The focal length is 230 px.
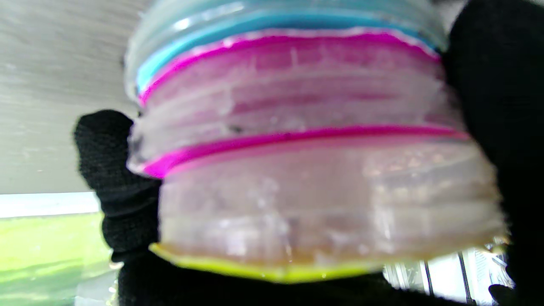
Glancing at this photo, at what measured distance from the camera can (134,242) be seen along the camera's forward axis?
0.266ft

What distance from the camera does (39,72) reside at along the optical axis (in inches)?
2.81

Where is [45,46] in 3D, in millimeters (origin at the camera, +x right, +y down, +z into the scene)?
(-61, -28, 60)

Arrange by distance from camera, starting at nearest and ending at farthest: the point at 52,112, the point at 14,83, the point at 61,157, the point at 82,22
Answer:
the point at 82,22
the point at 14,83
the point at 52,112
the point at 61,157

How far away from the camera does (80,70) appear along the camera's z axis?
7.2 centimetres

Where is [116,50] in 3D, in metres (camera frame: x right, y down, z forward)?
(-0.045, -0.029, 0.065)

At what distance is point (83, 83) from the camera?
0.259 feet

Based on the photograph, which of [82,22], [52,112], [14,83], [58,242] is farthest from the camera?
[58,242]

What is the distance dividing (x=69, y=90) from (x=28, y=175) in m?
0.238

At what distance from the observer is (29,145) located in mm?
139

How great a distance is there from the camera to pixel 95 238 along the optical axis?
42.0 centimetres

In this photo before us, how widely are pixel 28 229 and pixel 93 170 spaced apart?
484 millimetres

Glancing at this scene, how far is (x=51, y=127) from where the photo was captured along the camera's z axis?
0.115 meters

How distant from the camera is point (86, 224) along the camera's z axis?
42.2 cm

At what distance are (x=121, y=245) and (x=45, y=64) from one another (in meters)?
0.062

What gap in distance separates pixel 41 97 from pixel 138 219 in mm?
59

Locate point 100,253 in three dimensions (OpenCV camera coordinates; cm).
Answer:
(-31.9, 18.5, 41.5)

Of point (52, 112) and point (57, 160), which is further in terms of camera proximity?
point (57, 160)

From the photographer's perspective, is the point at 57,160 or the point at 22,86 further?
the point at 57,160

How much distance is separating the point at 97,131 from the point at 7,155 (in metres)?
0.145

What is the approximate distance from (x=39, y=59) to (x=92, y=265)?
48.2cm

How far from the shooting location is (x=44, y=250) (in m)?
0.382

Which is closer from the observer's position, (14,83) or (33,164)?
(14,83)
